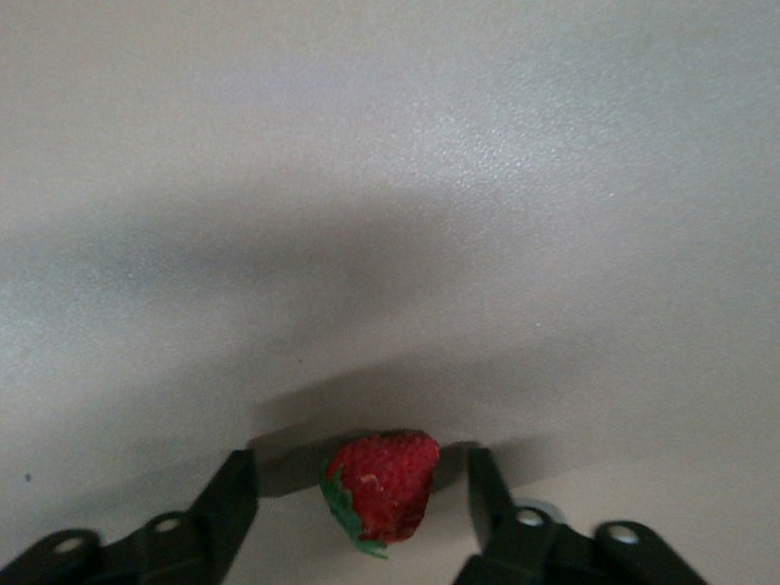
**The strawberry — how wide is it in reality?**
3.6 cm

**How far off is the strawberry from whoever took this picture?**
13.0 cm

